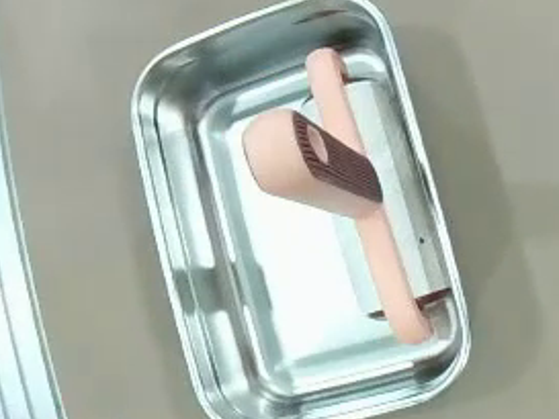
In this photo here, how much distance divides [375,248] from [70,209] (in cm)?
20.8

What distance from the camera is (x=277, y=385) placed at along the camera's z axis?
368mm

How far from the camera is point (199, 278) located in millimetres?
359

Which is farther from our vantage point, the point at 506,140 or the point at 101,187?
the point at 101,187

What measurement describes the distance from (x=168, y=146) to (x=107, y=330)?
114mm

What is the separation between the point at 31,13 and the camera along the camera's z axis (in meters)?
0.448

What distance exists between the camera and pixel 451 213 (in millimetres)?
352

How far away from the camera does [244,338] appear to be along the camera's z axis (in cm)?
37.5

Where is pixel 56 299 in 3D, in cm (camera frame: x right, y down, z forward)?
(-13.2, 5.1, 42.3)

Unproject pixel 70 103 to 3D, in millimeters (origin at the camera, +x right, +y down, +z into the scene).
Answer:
(-125, -64, 430)

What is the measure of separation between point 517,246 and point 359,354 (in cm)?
9.4

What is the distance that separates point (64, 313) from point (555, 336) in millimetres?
272

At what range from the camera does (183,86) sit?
373 mm

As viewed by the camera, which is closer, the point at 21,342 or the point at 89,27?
the point at 89,27

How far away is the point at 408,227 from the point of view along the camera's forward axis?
1.030ft

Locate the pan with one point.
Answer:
(291, 215)

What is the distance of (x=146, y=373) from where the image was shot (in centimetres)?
39.9

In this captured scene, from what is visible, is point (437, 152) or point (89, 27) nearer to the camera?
point (437, 152)
